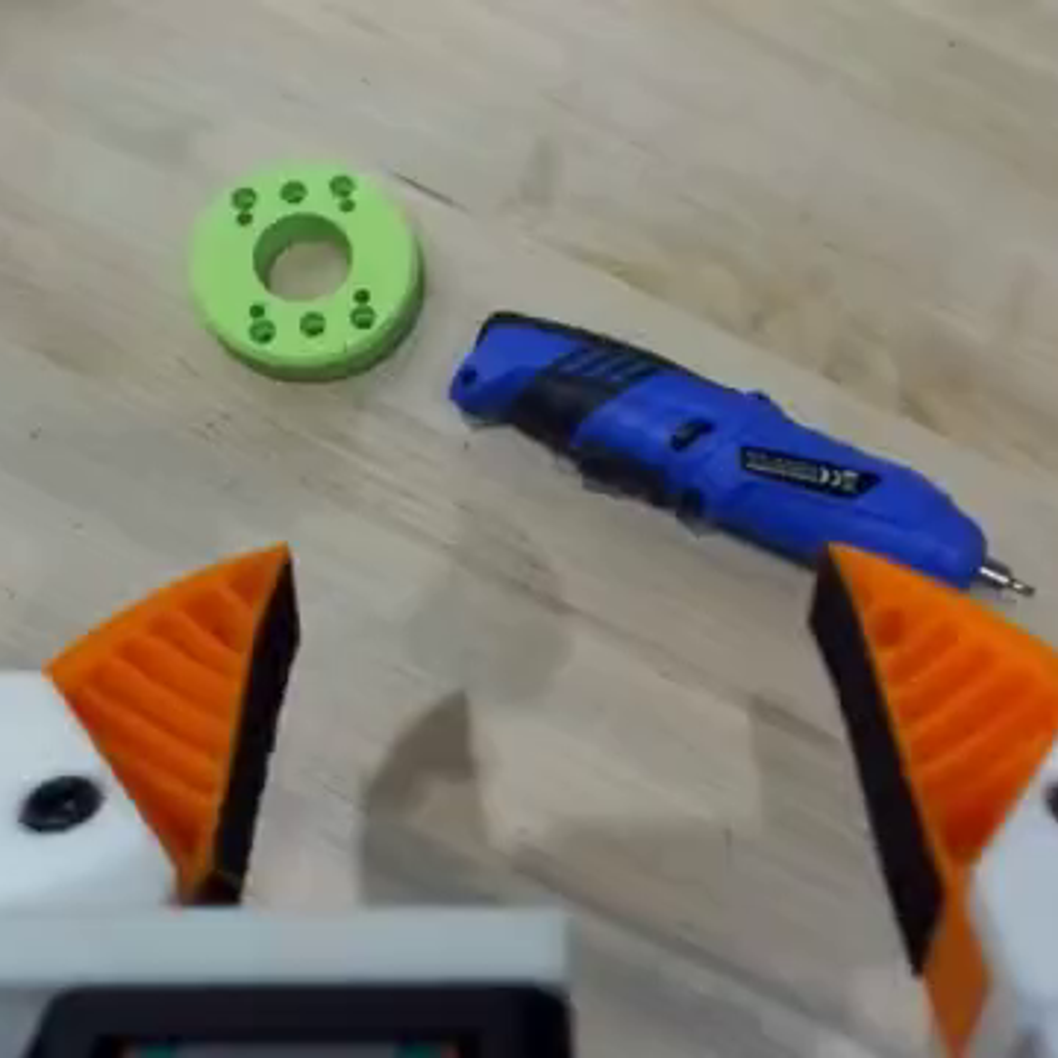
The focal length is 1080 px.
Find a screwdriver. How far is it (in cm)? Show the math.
Location: (712, 468)
Edges: (722, 534), (772, 402)
Span in pixels = √((772 - 722)² + (534 - 402)²) = 141 px
True span ≈ 5.2 cm
Depth = focal length · true span / span in pixels = 1080 · 5.2 / 141 = 39.8 cm
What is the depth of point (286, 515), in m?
0.413
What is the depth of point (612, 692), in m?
0.403
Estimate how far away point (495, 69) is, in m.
0.470
